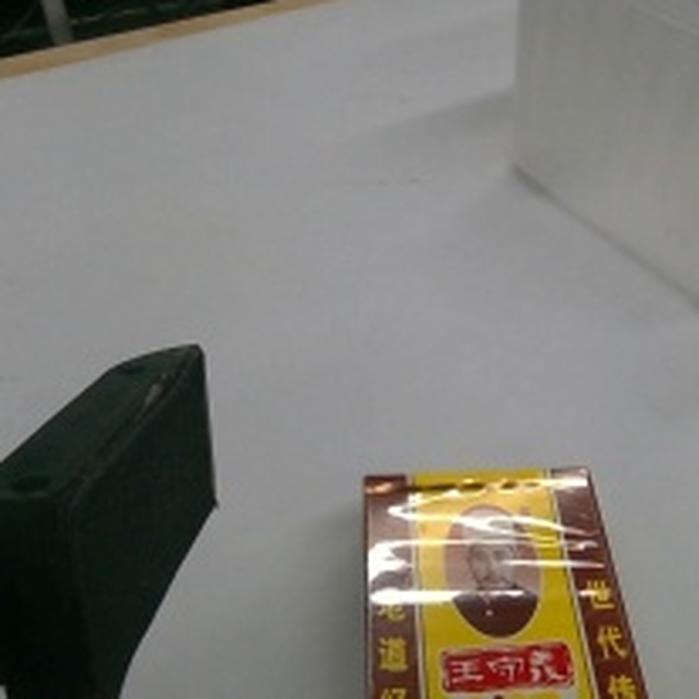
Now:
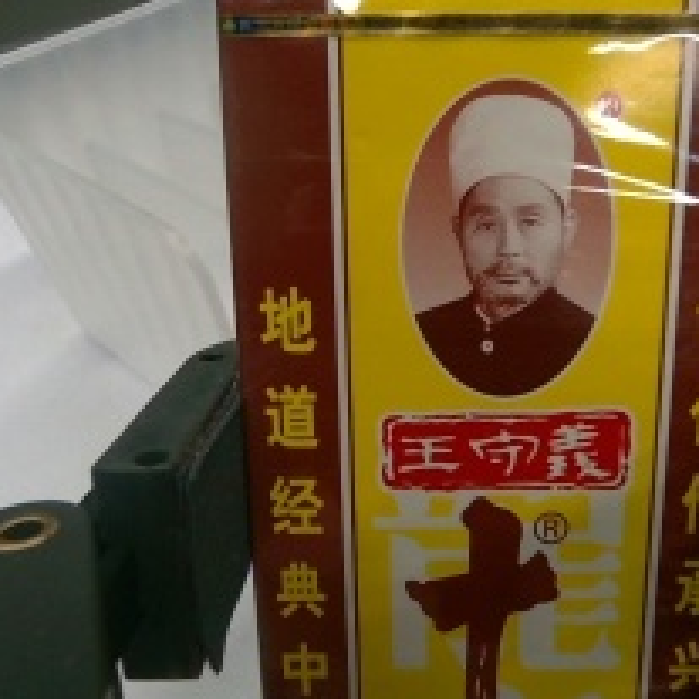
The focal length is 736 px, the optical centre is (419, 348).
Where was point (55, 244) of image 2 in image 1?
[564, 82]
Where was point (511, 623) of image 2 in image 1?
out of view
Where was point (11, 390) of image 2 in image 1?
[461, 202]
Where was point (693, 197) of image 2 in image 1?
moved
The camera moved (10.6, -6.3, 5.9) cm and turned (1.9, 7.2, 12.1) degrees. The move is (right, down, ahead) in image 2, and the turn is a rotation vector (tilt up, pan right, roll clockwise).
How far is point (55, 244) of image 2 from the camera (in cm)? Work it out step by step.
In image 1: (564, 82)
Lens distortion: small
Corrected for the turn = (564, 82) rotated by (-1.9, -7.2, -12.1) degrees = (415, 98)
Parallax in x = 415 − 55 = 360 px
Pixels from centre = 415 − 419 = -4 px
Depth = (focal length × move right − pixels from centre × move ahead) ÷ parallax = (736 × 10.6 − (-4) × 5.9) ÷ 360 = (7801.6 − (-23.6)) ÷ 360 = 7825.2 ÷ 360 = 21.7 cm
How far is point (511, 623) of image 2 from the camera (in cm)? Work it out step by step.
In image 1: out of view, so can't triangulate
Depth by eye ≈ 8.0 cm
